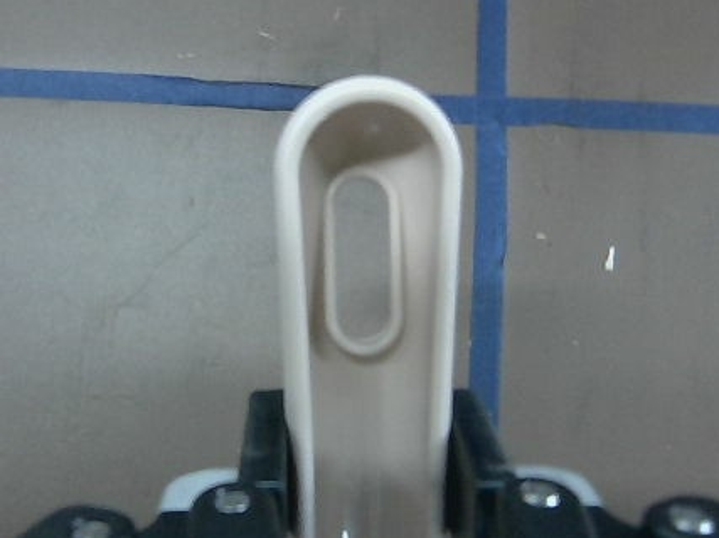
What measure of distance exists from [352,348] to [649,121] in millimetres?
157

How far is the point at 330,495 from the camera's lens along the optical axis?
165 mm

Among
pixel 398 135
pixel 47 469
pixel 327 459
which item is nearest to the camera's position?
pixel 398 135

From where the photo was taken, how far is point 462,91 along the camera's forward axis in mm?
262

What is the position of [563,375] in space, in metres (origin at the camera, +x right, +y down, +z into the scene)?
(0.064, 0.034, 0.254)

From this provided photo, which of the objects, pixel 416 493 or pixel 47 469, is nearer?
pixel 416 493

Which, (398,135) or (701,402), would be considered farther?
(701,402)

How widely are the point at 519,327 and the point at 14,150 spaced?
0.176 m

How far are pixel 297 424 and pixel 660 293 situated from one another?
159 mm

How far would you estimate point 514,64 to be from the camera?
26.3cm

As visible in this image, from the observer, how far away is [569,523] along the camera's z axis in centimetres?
10.6

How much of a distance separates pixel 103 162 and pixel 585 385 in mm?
172

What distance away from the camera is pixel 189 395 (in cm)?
25.0

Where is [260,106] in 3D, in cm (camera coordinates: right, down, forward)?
(-3.3, -5.4, 25.9)

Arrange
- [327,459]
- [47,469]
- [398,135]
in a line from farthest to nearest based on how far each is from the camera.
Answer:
[47,469], [327,459], [398,135]

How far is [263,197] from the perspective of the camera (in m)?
0.256

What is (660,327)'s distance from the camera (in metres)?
0.257

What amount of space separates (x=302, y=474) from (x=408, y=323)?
0.035 metres

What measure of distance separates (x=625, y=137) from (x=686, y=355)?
0.073 metres

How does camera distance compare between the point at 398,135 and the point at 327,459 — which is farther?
the point at 327,459

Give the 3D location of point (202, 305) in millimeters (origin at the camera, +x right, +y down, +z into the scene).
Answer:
(-51, 12, 252)

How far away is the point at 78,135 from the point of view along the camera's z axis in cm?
25.6

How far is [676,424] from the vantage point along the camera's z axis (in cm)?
25.4
